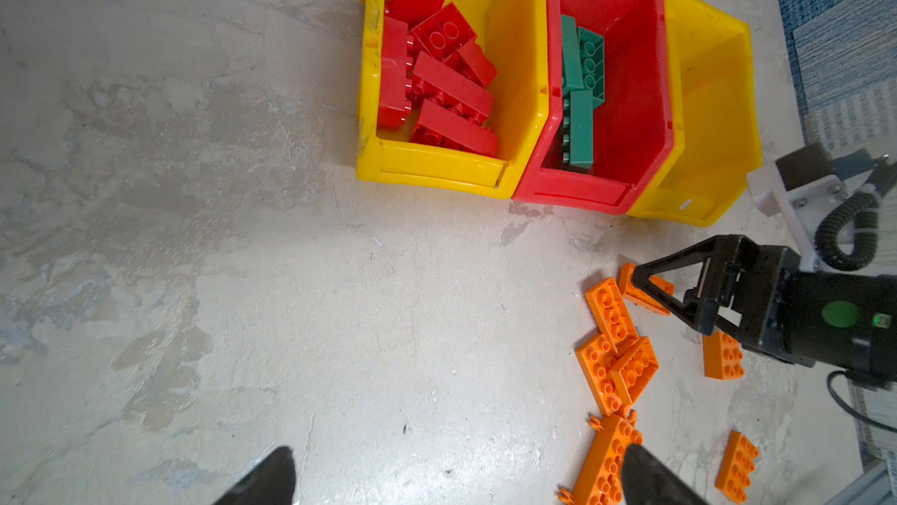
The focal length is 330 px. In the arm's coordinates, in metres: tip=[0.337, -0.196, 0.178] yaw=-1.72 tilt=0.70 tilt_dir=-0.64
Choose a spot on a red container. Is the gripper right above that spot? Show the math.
Red container: pixel (620, 8)
Going straight down, the gripper lands at: (372, 373)
Offset right in the image ≈ 0.200 m
Offset up in the image ≈ 0.291 m
Image right, in the arm's axes = (cos(yaw), sin(yaw)) = (cos(-1.72), sin(-1.72)) = (-0.149, -0.989)
Image up, in the arm's axes = (-sin(yaw), cos(yaw)) = (0.989, -0.149)
Move = offset right × image right + offset up × image up = 0.200 × (-0.149, -0.989) + 0.291 × (0.989, -0.149) = (0.258, -0.241) m
New position = tip + move = (0.337, -0.196) + (0.258, -0.241) = (0.595, -0.437) m
Distance to move = √(0.258² + (-0.241)²) = 0.353 m
Lined up (within 0.02 m)? 0.353 ≥ 0.02, so no
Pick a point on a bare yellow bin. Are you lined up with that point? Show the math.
Bare yellow bin: pixel (712, 157)
Going straight down, the gripper lands at: (372, 373)
Offset right in the image ≈ 0.332 m
Offset up in the image ≈ 0.187 m
Image right, in the arm's axes = (cos(yaw), sin(yaw)) = (cos(-1.72), sin(-1.72)) = (-0.149, -0.989)
Image up, in the arm's axes = (-sin(yaw), cos(yaw)) = (0.989, -0.149)
Move = offset right × image right + offset up × image up = 0.332 × (-0.149, -0.989) + 0.187 × (0.989, -0.149) = (0.135, -0.356) m
New position = tip + move = (0.337, -0.196) + (0.135, -0.356) = (0.472, -0.552) m
Distance to move = √(0.135² + (-0.356)²) = 0.381 m
Lined up (within 0.02 m)? 0.381 ≥ 0.02, so no
